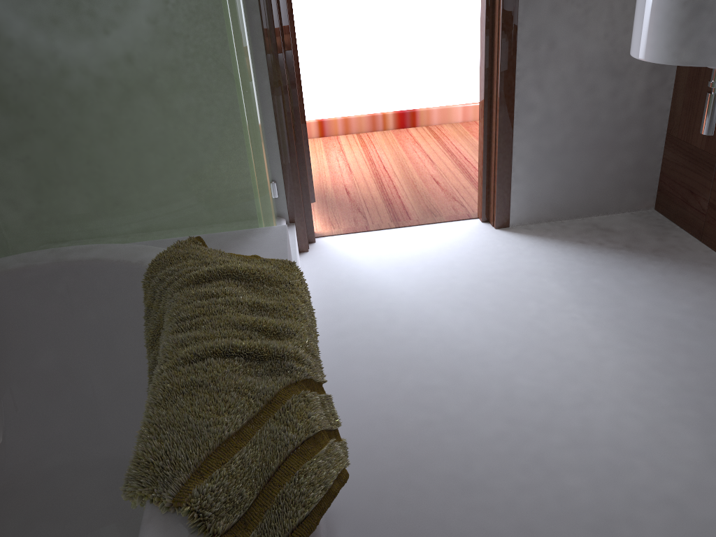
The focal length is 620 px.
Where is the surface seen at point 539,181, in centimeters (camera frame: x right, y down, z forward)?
(70, -34, 241)

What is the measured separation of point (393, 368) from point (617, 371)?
60 cm

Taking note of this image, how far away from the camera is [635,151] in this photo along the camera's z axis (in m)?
2.40

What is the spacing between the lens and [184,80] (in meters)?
1.37

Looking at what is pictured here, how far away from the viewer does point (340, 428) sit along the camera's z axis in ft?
5.04

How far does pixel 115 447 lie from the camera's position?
1413mm

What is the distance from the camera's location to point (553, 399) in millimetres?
1570

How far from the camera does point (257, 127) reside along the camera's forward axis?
144 centimetres

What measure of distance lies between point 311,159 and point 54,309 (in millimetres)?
2199

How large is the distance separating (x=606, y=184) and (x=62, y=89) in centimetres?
196

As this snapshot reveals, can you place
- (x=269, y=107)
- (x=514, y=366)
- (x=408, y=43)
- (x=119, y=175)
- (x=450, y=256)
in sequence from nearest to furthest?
(x=119, y=175) → (x=514, y=366) → (x=269, y=107) → (x=450, y=256) → (x=408, y=43)

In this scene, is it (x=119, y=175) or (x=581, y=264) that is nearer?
(x=119, y=175)

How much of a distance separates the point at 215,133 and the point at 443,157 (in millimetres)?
2038

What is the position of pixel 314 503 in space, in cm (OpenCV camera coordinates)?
(-5, 29, 77)

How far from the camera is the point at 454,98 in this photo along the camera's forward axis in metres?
3.82

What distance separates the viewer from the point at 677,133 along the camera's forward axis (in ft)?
7.57

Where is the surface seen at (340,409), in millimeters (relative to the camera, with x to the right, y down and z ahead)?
(-46, 363, 1600)

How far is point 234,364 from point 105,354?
2.02ft

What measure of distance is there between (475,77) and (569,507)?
9.88 feet

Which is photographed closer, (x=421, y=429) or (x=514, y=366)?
(x=421, y=429)

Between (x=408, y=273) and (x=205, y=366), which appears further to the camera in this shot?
(x=408, y=273)

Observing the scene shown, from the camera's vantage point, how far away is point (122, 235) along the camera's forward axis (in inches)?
60.0

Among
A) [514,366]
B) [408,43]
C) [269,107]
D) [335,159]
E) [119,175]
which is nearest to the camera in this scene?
[119,175]
